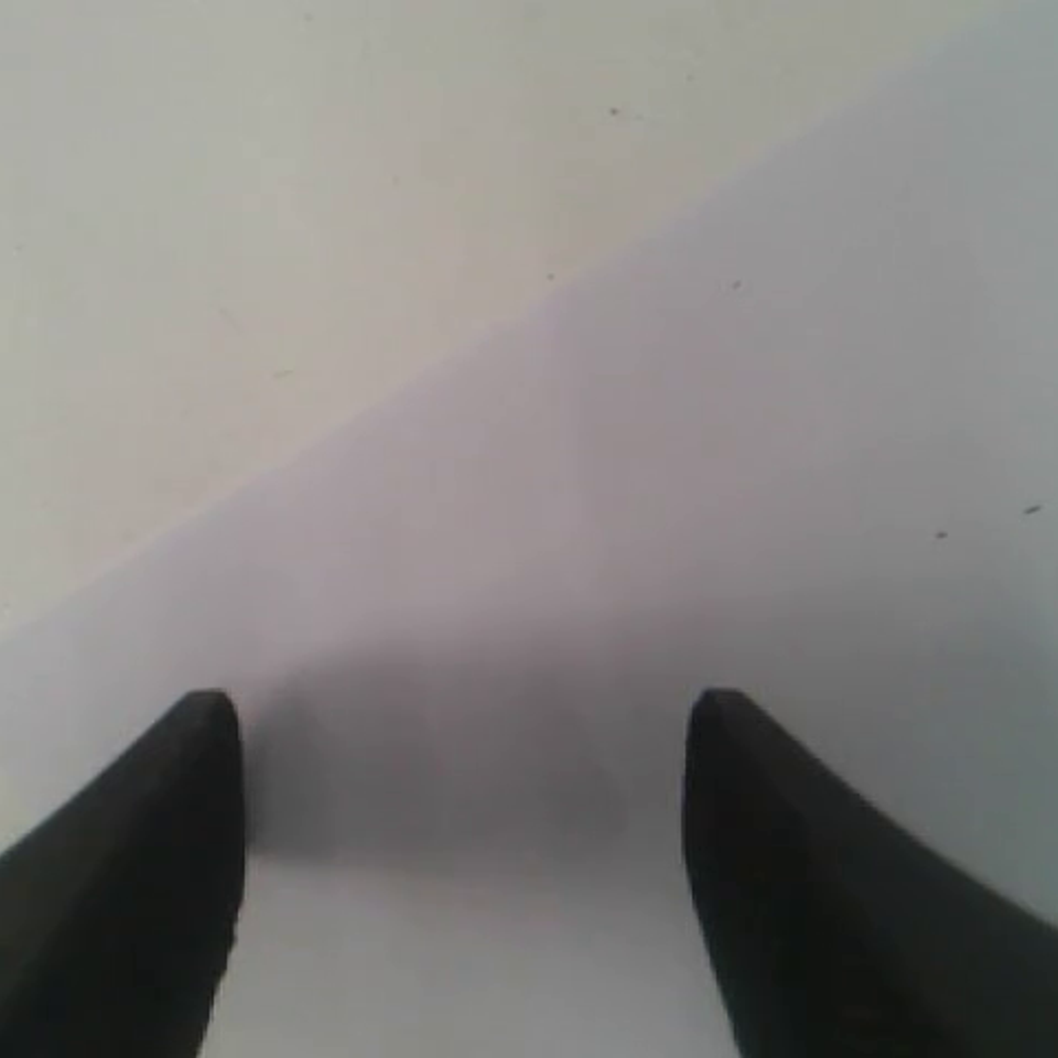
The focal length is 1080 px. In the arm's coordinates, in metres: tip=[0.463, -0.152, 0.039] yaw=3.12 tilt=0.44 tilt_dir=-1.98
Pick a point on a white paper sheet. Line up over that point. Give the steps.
White paper sheet: pixel (677, 508)
Going straight down, the gripper lands at: (446, 747)
Gap right in the image ≈ 0.029 m
Gap up in the image ≈ 0.030 m
Image right, in the arm's axes = (cos(yaw), sin(yaw)) = (cos(3.12), sin(3.12)) = (-1.000, 0.022)
Image up, in the arm's axes = (-sin(yaw), cos(yaw)) = (-0.022, -1.000)
Move = gap right · image right + gap up · image up = 0.029 · (-1.000, 0.022) + 0.030 · (-0.022, -1.000) = (-0.030, -0.029) m
Target = tip + move = (0.463, -0.152) + (-0.030, -0.029) = (0.433, -0.181) m
Length of the move = √((-0.030)² + (-0.029)²) = 0.042 m
Already lined up (within 0.02 m)? 0.042 ≥ 0.02, so no
